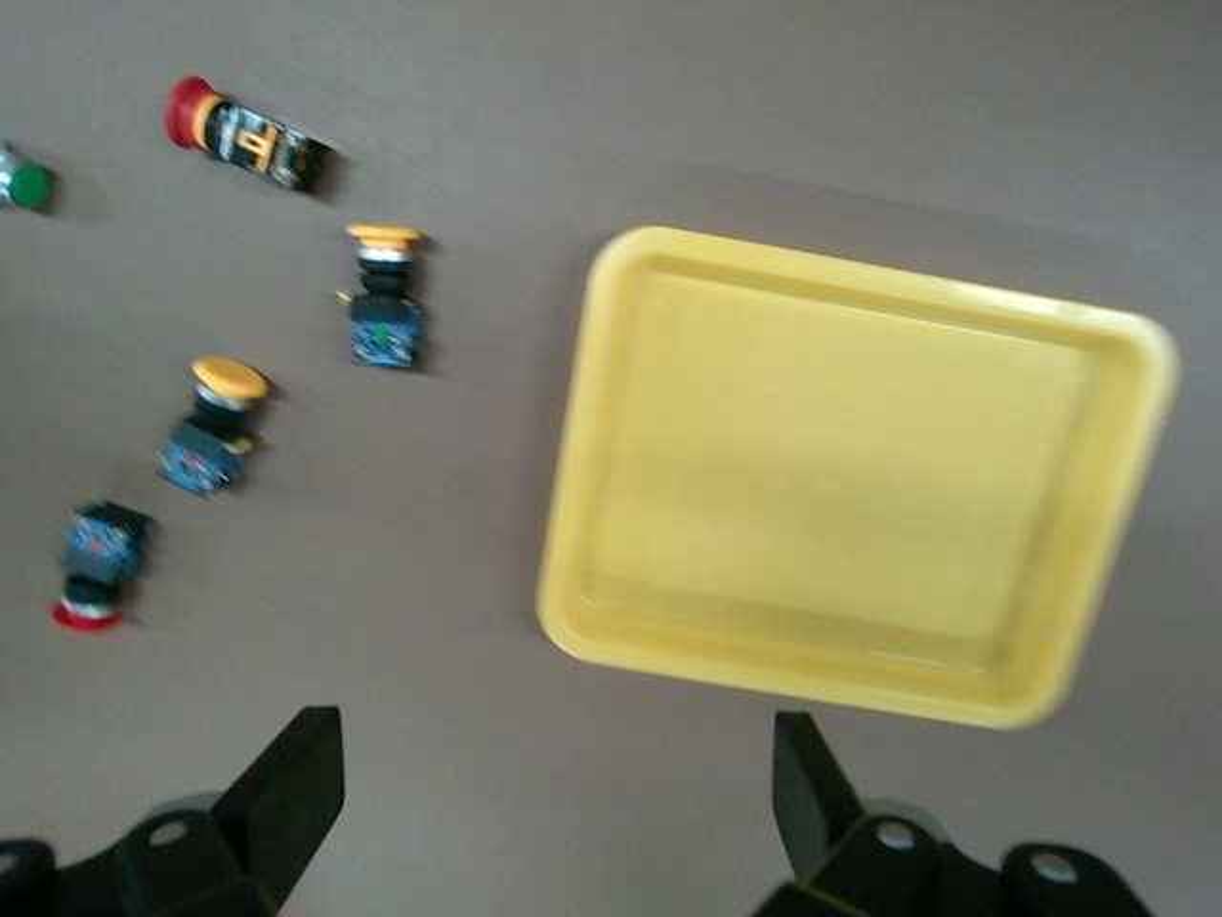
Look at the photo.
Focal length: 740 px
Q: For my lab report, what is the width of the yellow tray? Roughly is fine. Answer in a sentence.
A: It measures about 13 inches.
